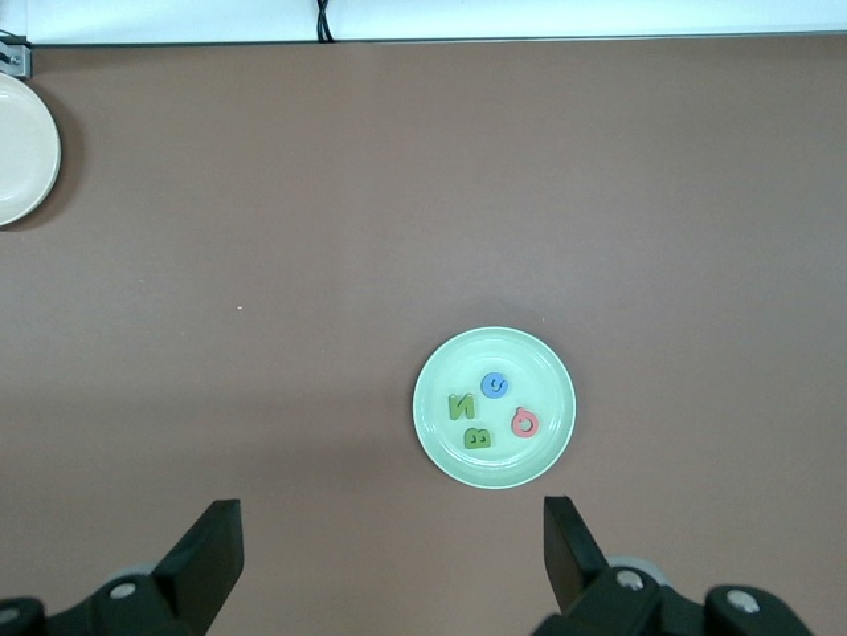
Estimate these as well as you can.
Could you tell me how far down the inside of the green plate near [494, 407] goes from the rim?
2 centimetres
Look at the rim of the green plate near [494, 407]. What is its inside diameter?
19 centimetres
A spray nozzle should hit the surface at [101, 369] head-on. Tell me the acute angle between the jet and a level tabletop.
90°
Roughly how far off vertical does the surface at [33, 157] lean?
88°
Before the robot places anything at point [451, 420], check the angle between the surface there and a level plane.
2°
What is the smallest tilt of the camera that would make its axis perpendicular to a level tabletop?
2°
